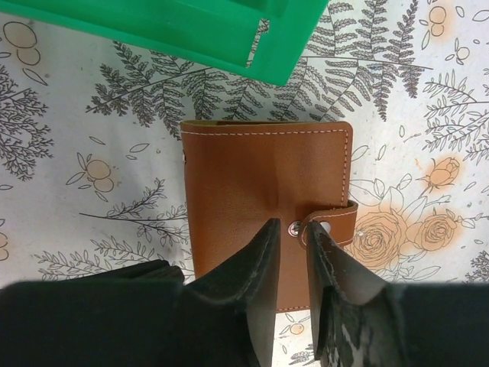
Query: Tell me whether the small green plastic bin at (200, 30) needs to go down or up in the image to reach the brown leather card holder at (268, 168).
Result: Down.
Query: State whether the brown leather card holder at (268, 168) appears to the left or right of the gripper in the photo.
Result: Left.
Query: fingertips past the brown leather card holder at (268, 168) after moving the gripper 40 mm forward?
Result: Yes.
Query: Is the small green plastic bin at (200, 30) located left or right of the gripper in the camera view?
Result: Left.
